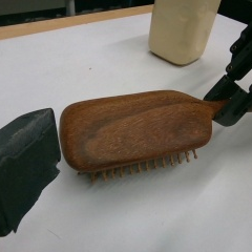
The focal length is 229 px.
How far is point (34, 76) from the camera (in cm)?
29.7
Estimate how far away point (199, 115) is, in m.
0.20
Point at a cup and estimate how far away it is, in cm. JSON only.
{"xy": [182, 28], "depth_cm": 33.2}
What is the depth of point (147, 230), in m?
0.17
